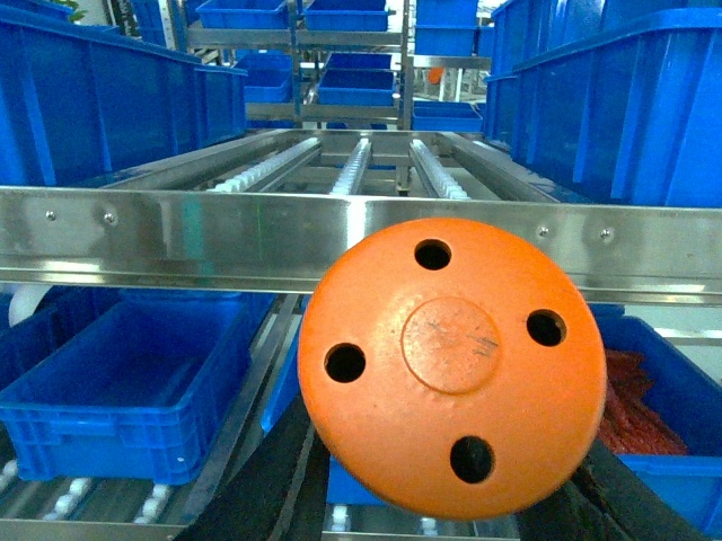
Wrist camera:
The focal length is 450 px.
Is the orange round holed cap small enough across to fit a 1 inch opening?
No

